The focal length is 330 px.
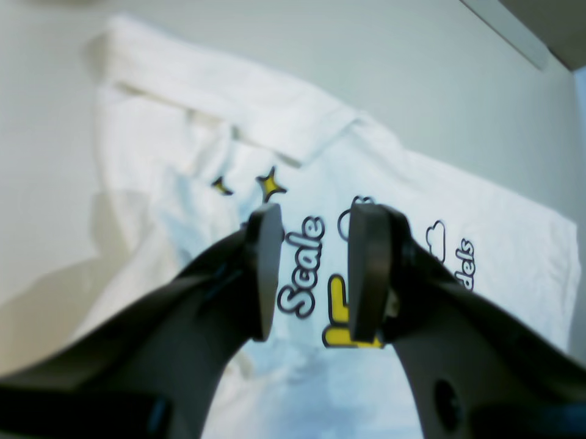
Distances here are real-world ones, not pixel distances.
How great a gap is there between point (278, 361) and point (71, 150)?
0.19m

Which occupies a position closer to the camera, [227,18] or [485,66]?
[227,18]

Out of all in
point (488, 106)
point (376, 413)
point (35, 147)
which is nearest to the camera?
point (35, 147)

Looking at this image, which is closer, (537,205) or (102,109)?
(102,109)

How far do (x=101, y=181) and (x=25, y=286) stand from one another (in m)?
0.07

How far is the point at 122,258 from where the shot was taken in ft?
0.70

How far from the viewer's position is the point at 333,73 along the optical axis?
0.29 m

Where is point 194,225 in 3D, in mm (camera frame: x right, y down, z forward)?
(-65, 4, 230)

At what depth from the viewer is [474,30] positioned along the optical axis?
38.4cm

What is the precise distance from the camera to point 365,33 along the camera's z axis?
308 mm

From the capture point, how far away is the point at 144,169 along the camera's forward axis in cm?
22.2

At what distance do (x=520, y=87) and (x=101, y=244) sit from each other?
0.51m

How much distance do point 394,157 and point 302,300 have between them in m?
0.16

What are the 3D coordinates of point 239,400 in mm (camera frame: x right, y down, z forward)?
(-37, 127, 235)

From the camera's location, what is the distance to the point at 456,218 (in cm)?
34.2

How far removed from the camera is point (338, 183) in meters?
0.28

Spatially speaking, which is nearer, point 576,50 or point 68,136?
point 68,136

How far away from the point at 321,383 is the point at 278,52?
26.5 centimetres

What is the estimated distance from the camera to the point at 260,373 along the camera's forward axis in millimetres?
240

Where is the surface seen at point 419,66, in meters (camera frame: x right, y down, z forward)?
(0.132, -0.160, 0.336)

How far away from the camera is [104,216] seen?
0.21m

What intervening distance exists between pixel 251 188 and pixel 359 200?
0.10m

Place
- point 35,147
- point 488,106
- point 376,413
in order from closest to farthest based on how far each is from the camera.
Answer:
point 35,147 < point 376,413 < point 488,106
